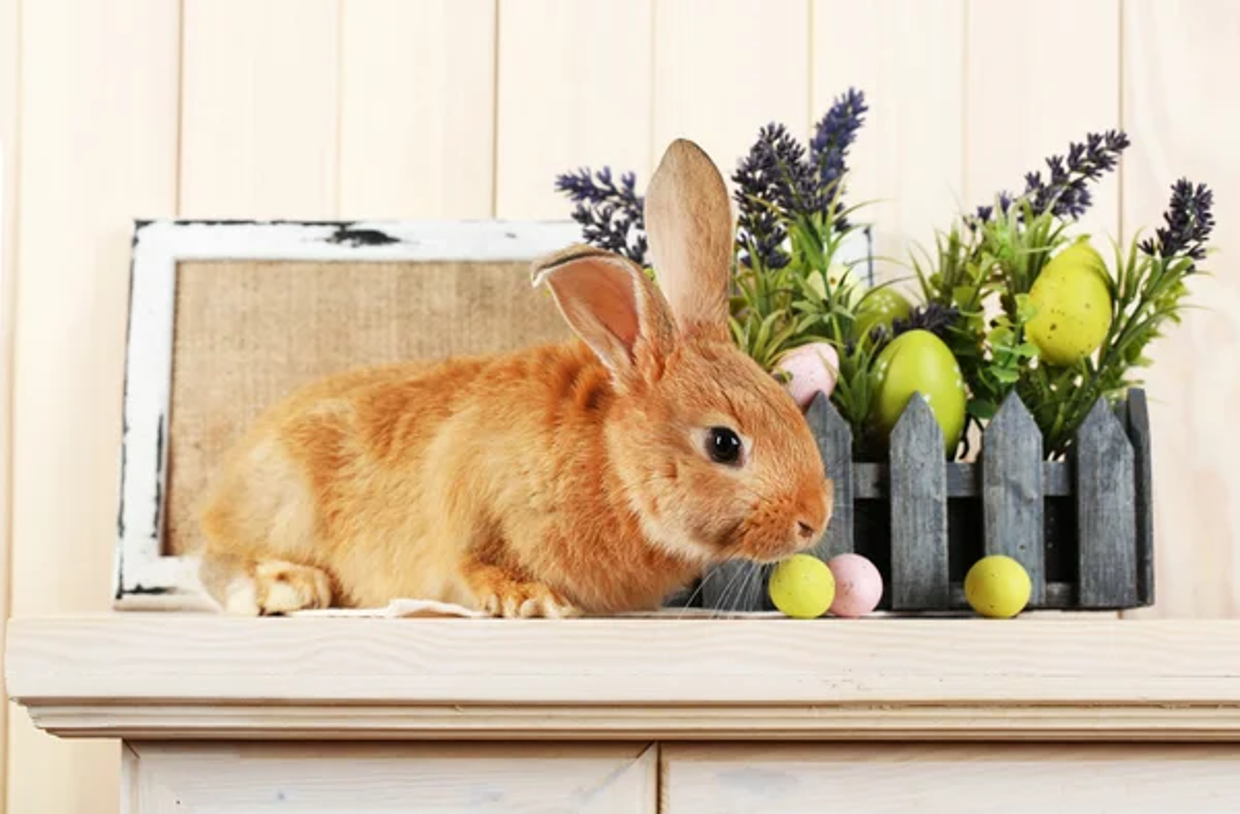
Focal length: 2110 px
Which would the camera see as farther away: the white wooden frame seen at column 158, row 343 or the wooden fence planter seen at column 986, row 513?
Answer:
It would be the white wooden frame.
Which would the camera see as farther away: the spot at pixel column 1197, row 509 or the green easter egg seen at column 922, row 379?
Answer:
It would be the spot at pixel column 1197, row 509.
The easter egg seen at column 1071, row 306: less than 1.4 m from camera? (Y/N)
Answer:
Y
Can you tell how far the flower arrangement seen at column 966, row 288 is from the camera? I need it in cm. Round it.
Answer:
Looks like 102 cm.
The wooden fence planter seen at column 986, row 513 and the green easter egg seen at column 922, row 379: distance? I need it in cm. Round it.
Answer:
7 cm
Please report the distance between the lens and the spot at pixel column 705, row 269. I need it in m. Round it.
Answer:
The camera is 0.94 m from the spot at pixel column 705, row 269.
